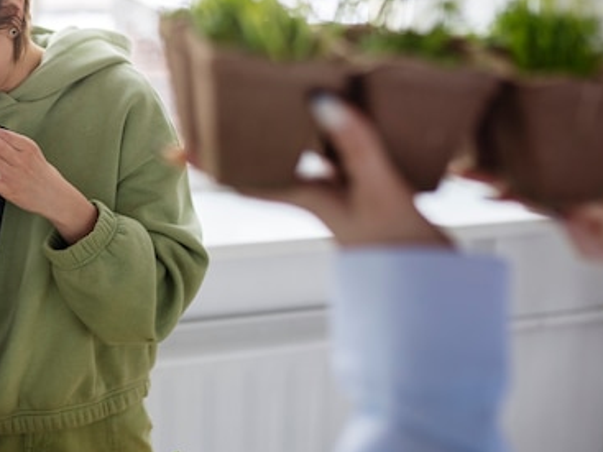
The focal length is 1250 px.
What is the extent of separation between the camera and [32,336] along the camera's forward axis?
137 cm

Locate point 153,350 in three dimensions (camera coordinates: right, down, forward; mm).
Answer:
(-178, 151, 1503)

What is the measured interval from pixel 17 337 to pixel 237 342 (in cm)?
68

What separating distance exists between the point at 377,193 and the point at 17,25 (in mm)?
782

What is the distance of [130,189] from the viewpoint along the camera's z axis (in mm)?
1385

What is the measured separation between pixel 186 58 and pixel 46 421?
786 millimetres

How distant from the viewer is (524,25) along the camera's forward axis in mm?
653

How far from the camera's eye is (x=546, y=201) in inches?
27.1

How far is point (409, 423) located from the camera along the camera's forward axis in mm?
644

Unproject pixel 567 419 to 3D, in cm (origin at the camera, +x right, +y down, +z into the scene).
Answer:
(49, 35, 233)

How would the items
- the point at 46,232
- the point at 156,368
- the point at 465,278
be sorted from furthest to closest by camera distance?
the point at 156,368 → the point at 46,232 → the point at 465,278

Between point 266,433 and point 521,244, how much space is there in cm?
56

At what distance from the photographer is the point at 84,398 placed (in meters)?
1.41

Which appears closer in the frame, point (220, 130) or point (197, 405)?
point (220, 130)

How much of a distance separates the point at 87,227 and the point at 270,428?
2.66 feet

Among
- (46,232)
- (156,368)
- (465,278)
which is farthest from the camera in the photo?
(156,368)

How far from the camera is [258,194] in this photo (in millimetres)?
690

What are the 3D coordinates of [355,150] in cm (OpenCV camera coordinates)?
(3, -4, 65)

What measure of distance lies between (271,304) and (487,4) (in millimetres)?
591

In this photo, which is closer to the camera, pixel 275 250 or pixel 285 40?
pixel 285 40

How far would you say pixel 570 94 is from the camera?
0.65 meters

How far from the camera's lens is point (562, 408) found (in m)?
2.32

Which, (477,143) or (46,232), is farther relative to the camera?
(46,232)
